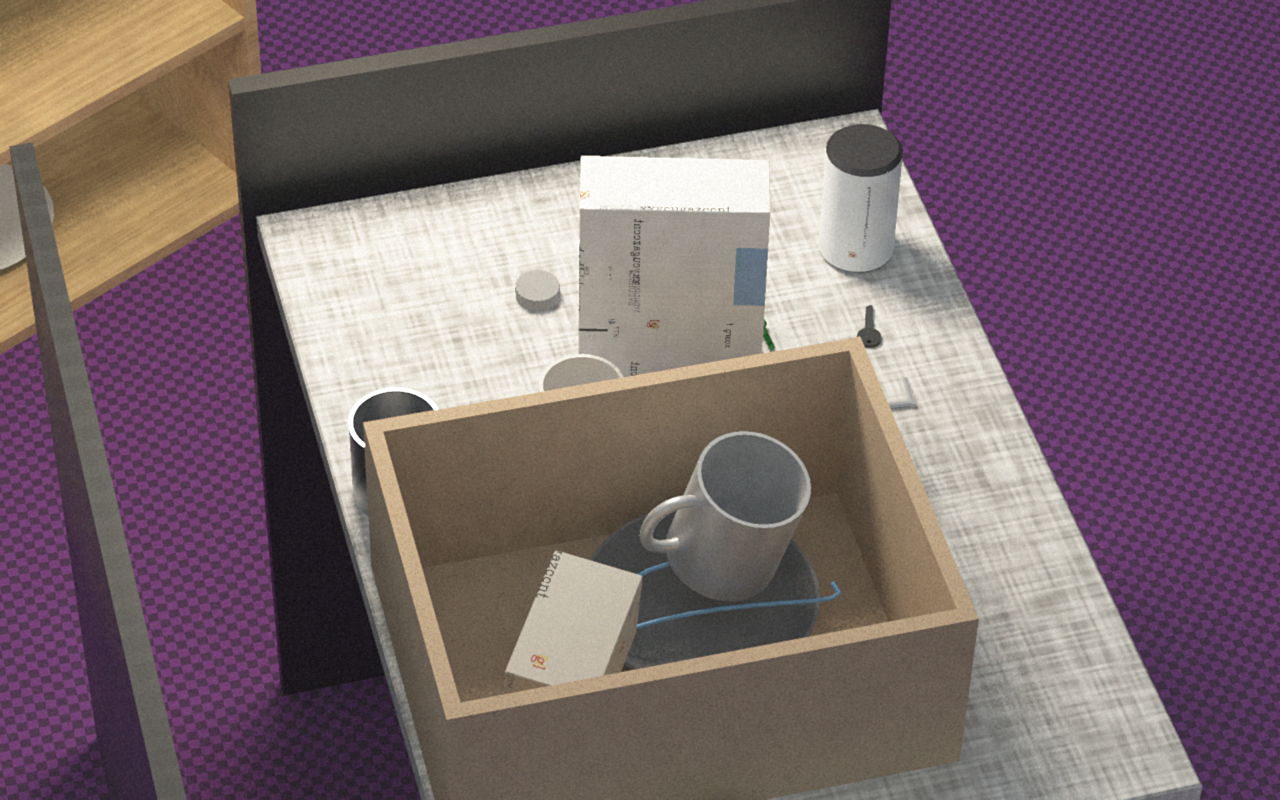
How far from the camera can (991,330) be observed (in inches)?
159.32

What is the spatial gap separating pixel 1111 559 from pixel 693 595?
3.494 feet

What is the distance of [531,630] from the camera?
2.667 m

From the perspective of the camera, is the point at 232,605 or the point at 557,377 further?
the point at 232,605

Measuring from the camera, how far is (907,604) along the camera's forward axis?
9.095 feet

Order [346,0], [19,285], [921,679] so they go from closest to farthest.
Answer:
[921,679] → [19,285] → [346,0]

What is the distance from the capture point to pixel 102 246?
4091 mm

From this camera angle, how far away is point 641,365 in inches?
117.31

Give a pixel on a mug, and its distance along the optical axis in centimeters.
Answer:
[733,516], 283.0 centimeters

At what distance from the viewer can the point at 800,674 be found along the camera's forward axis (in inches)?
103.14

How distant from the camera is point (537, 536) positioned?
2.879 meters

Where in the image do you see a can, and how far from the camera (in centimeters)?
(860,197), 305.0 centimeters

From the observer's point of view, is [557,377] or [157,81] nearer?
[557,377]

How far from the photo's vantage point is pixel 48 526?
150.28 inches

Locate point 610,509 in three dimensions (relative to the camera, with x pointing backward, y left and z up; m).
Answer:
(-2.879, 0.024, -0.088)

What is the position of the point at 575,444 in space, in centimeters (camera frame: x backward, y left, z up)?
(-281.2, 5.1, -3.5)

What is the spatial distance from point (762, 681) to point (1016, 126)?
5.880 feet

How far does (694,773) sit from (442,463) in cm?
32.3

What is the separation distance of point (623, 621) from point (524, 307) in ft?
1.575
